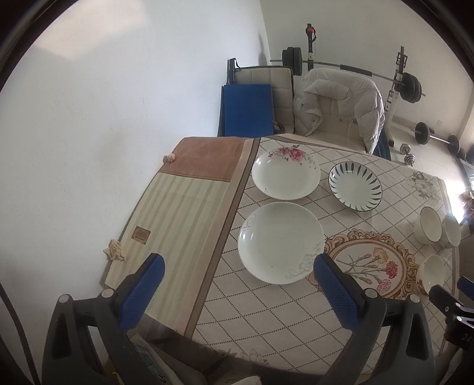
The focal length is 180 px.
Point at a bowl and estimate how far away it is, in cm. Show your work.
Location: (283, 173)
Edge pixels: (251, 173), (320, 173)
Apparent size = 320 - 251 = 69 px
Actual size ≈ 20.7 cm
Depth = focal length × actual size / apparent size = 180 × 20.7 / 69 = 54.0 cm
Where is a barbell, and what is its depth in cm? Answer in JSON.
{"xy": [292, 55], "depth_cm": 119.6}
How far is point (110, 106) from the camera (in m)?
0.391
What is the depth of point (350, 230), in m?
0.405
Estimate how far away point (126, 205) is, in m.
0.553
